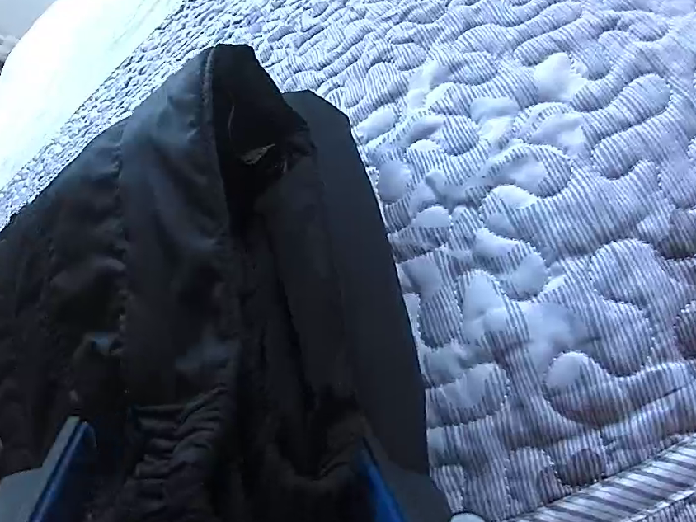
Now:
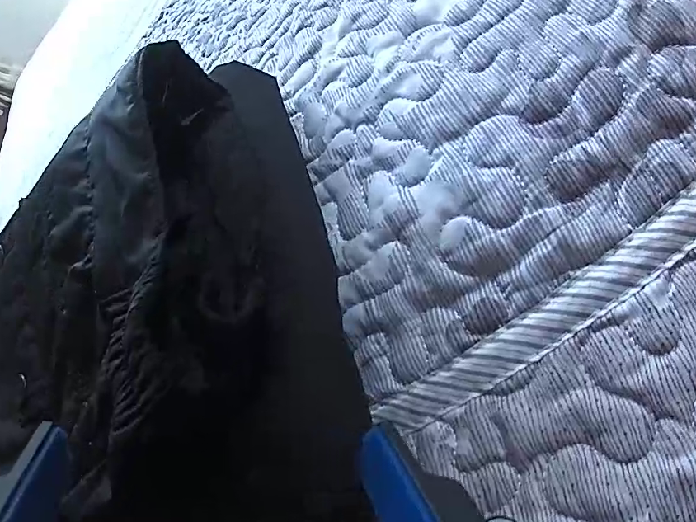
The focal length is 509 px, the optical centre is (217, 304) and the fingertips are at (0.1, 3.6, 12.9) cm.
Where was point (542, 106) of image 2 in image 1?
[681, 242]
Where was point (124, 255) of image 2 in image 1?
[173, 356]
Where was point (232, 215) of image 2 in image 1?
[305, 298]
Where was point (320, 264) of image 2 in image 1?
[401, 373]
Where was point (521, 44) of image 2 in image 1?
[665, 159]
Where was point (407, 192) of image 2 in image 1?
[516, 308]
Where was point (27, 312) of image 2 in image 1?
[12, 362]
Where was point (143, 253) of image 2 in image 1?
[203, 363]
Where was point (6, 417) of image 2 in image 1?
out of view
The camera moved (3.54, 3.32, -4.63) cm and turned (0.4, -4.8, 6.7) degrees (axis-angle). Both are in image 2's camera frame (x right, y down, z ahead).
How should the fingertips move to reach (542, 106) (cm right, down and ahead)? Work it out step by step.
In image 1: (681, 242)
Lens distortion: too large to triangulate
Depth ~ 14.1 cm
Right of the camera ~ 11.4 cm
Down from the camera ~ -6.9 cm
Offset = (right, down, depth) - fingertips = (11.4, -6.9, 14.1) - (0.1, 3.6, 12.9) = (11.3, -10.5, 1.2) cm
Would closing now pinch that exact spot? no
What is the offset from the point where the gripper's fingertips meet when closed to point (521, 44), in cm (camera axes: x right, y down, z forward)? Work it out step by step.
In image 1: (665, 159)
Lens distortion: too large to triangulate
Depth ~ 14.7 cm
Right of the camera ~ 11.4 cm
Down from the camera ~ -9.8 cm
Offset = (right, down, depth) - fingertips = (11.4, -9.8, 14.7) - (0.1, 3.6, 12.9) = (11.3, -13.4, 1.8) cm
Would closing now pinch that exact spot? no
